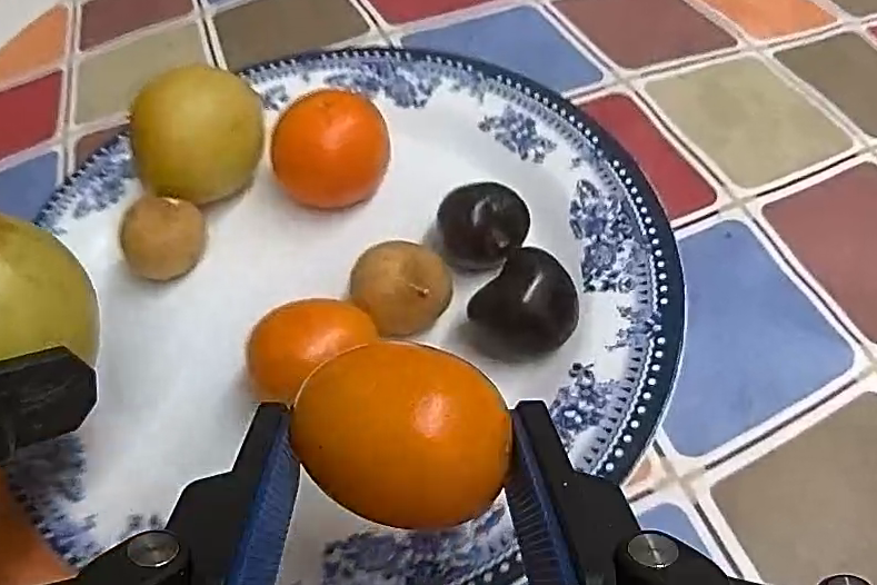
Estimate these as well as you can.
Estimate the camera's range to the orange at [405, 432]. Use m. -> 0.099 meters
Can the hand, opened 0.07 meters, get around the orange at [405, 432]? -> Yep
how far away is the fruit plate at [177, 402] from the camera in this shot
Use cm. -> 18.6 centimeters
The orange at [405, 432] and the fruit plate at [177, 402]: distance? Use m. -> 0.110 meters
